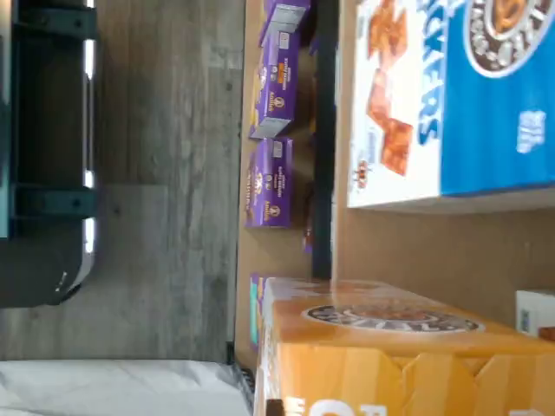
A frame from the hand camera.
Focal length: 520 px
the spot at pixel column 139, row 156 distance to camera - 103.7 centimeters
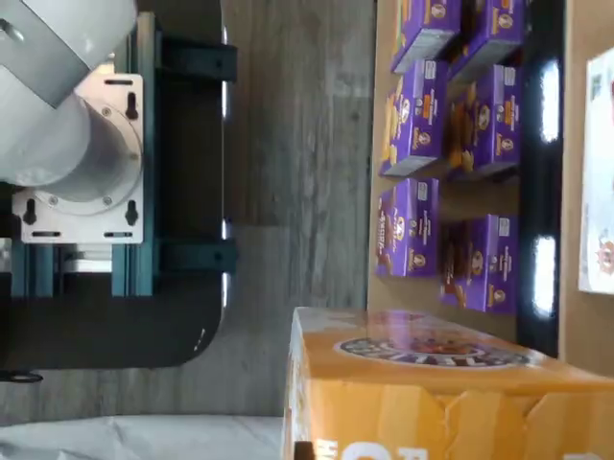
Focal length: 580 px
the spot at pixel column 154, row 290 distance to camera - 66.0 centimeters
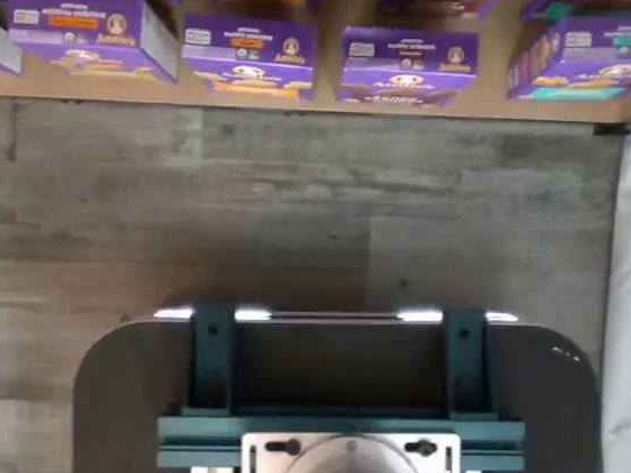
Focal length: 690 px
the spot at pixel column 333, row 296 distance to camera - 99.6 centimeters
